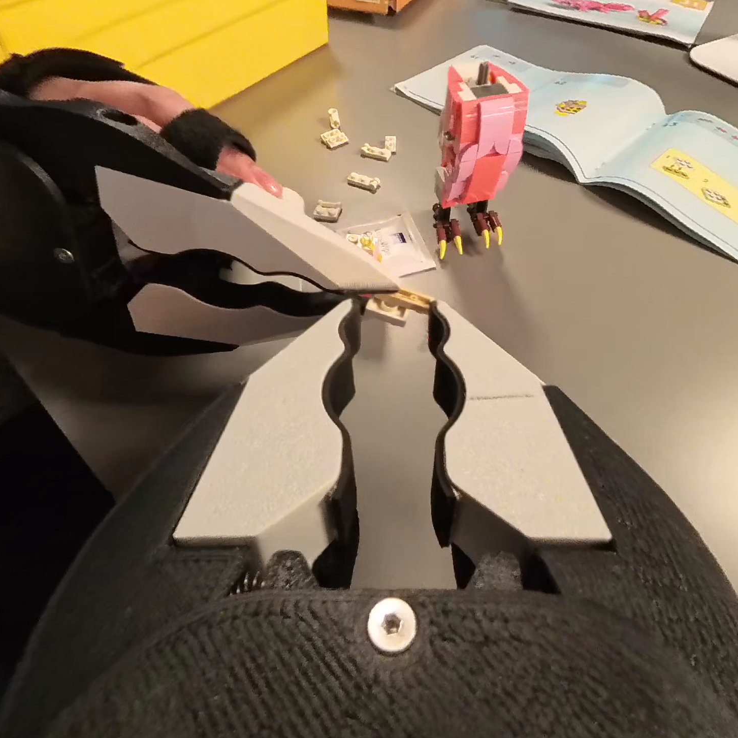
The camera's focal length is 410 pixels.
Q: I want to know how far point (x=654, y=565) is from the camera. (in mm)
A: 59
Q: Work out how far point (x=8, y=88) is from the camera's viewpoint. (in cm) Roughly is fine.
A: 14
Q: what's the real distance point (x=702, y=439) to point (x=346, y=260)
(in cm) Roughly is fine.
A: 18
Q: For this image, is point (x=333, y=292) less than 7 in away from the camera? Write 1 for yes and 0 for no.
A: 1
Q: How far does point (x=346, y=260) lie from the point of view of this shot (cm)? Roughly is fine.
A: 14
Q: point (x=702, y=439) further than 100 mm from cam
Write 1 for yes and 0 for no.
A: 1
